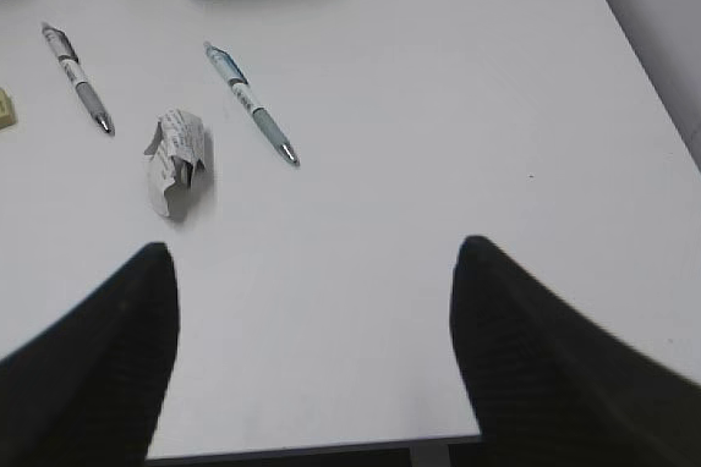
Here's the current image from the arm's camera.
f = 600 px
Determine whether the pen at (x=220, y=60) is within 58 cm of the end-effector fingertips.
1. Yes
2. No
1.
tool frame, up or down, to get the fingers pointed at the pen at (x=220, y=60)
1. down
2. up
1.
